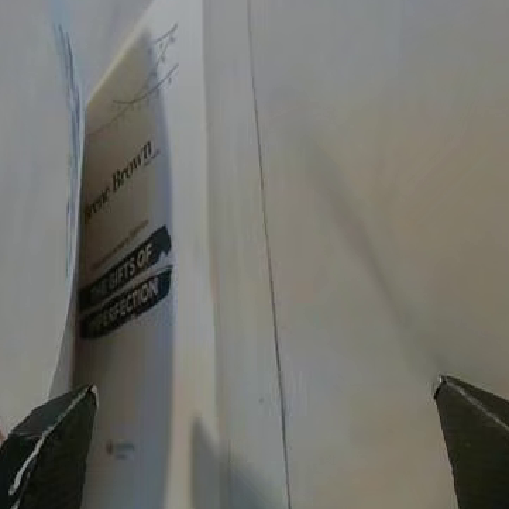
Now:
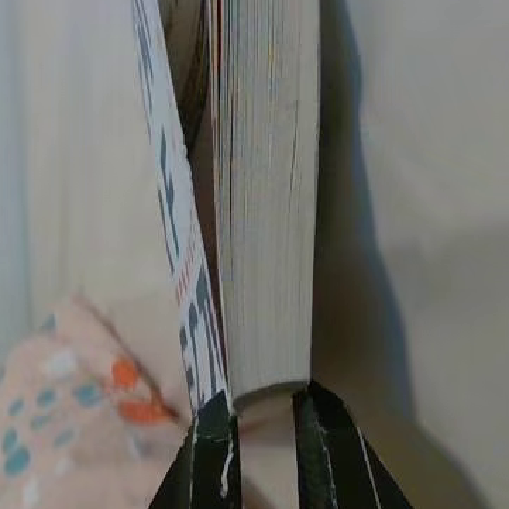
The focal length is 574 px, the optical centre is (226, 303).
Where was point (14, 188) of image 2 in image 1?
out of view
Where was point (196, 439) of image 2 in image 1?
on the gripper
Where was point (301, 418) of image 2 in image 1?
on the gripper
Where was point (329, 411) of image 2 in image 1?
on the gripper
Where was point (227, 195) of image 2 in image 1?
moved
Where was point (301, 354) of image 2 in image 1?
moved
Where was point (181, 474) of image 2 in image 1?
on the gripper
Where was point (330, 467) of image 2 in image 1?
on the gripper
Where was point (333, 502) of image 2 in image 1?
on the gripper
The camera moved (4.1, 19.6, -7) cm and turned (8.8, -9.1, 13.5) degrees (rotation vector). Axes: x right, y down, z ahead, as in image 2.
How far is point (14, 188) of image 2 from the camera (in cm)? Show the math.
Match in image 1: out of view, so can't triangulate
Depth by eye: about 78.5 cm
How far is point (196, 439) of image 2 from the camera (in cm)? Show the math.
Match in image 1: it moves with the camera, so can't triangulate
Depth by eye: about 8.6 cm
